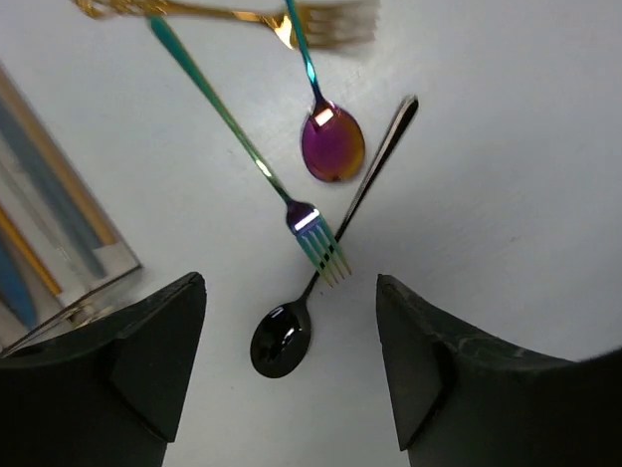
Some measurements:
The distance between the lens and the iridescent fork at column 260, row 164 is 26 centimeters.
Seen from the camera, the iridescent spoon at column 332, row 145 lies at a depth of 24 centimeters.
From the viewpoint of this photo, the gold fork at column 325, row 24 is 24 centimeters away.
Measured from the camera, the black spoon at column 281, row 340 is 27 centimeters away.
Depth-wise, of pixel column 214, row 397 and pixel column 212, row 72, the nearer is pixel column 212, row 72.
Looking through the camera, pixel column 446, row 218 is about 26 centimeters away.
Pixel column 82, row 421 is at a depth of 7 centimeters.
